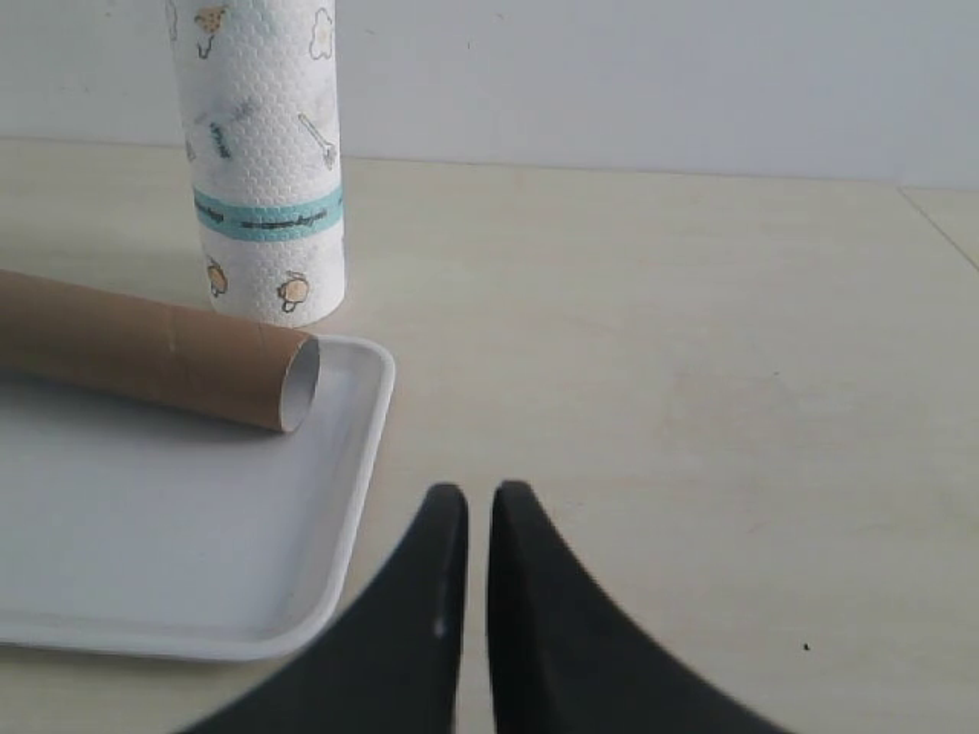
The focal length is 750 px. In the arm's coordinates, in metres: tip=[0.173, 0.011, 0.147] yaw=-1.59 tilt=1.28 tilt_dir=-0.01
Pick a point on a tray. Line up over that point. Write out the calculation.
Tray: pixel (329, 568)
Spot straight below the gripper: below the picture
Error right in the picture ≈ -0.060 m
Error up in the picture ≈ 0.113 m
Picture right, in the arm's axes = (cos(yaw), sin(yaw)) = (cos(-1.59), sin(-1.59)) = (-0.019, -1.000)
Picture up, in the arm's axes = (-sin(yaw), cos(yaw)) = (1.000, -0.019)
Move = error right · picture right + error up · picture up = -0.060 · (-0.019, -1.000) + 0.113 · (1.000, -0.019) = (0.114, 0.058) m
Target = tip + move = (0.173, 0.011) + (0.114, 0.058) = (0.287, 0.069) m
Distance to move = √(0.114² + 0.058²) = 0.128 m
Lined up before the move (within 0.02 m)? 0.128 ≥ 0.02, so no
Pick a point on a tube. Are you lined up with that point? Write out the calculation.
Tube: pixel (155, 347)
Spot straight below the gripper: below the picture
Error right in the picture ≈ -0.153 m
Error up in the picture ≈ 0.204 m
Picture right, in the arm's axes = (cos(yaw), sin(yaw)) = (cos(-1.59), sin(-1.59)) = (-0.019, -1.000)
Picture up, in the arm's axes = (-sin(yaw), cos(yaw)) = (1.000, -0.019)
Move = error right · picture right + error up · picture up = -0.153 · (-0.019, -1.000) + 0.204 · (1.000, -0.019) = (0.207, 0.149) m
Target = tip + move = (0.173, 0.011) + (0.207, 0.149) = (0.380, 0.160) m
Distance to move = √(0.207² + 0.149²) = 0.255 m
Lined up (within 0.02 m)? 0.255 ≥ 0.02, so no
